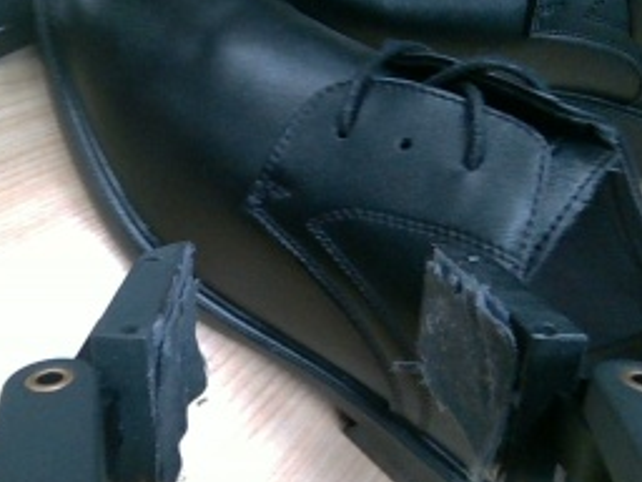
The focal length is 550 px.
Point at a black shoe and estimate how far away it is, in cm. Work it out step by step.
Position in the image: (294, 149)
Endpoints: (290, 357), (535, 88)
Apparent span = sqrt((535 - 290)**2 + (357 - 88)**2) = 364 px
Physical span ~ 10.4 cm
Depth = focal length * physical span / apparent span = 550 * 10.4 / 364 = 15.7 cm
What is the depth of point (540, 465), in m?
0.080
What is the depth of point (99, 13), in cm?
18.7
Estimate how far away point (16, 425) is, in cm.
6.2
